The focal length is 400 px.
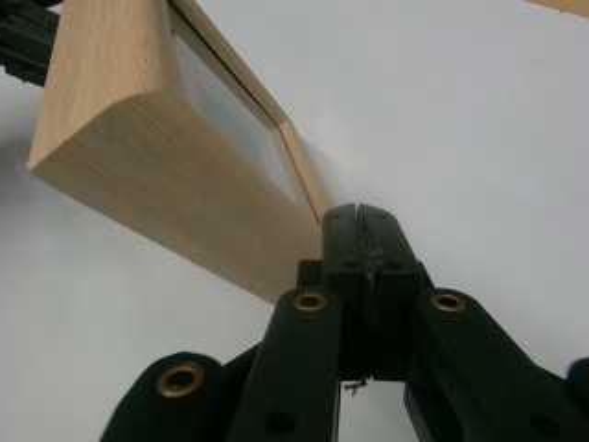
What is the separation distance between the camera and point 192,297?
18.6cm

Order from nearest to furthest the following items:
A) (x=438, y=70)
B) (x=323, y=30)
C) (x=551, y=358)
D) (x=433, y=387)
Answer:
(x=433, y=387)
(x=551, y=358)
(x=438, y=70)
(x=323, y=30)

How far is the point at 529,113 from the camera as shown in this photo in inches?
9.06

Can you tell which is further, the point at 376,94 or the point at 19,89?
the point at 19,89

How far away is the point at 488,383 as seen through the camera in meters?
0.051

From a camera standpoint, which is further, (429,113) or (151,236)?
(429,113)

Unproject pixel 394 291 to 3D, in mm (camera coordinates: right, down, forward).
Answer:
(19, 14, 76)

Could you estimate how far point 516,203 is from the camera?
0.191 meters

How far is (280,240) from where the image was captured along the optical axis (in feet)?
0.316

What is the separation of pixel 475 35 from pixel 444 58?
3.9 cm

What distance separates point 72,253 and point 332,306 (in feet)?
0.618

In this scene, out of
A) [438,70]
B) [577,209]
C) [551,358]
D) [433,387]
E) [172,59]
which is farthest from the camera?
[438,70]

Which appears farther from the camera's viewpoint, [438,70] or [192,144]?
[438,70]

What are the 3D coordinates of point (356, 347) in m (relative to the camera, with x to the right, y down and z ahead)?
(0.012, 0.025, 0.080)

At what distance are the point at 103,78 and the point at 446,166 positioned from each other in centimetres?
17.8

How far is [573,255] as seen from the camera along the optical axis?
170 millimetres

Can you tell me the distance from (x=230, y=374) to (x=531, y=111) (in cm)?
24.3

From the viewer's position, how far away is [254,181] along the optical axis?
3.86 inches

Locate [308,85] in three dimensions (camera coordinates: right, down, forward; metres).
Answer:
(0.010, -0.094, 0.279)

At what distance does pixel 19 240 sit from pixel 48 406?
0.333ft

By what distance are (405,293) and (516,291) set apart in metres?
0.115

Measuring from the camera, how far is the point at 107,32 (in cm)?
9.7

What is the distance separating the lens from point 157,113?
79 millimetres
